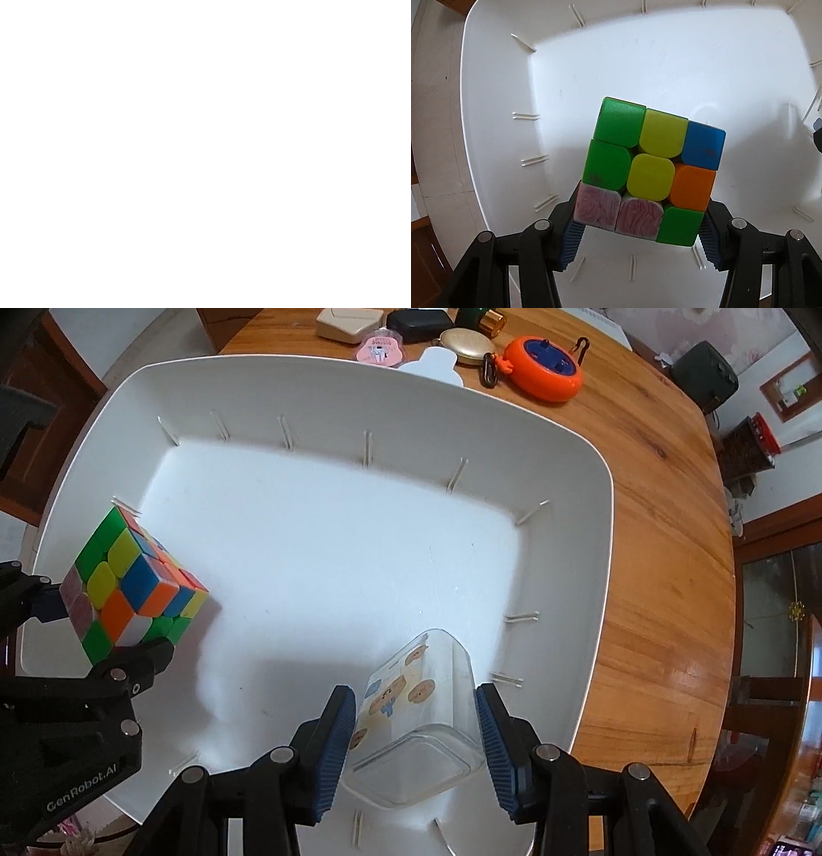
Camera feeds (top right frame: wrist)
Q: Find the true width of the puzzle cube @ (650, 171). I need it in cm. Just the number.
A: 1.8
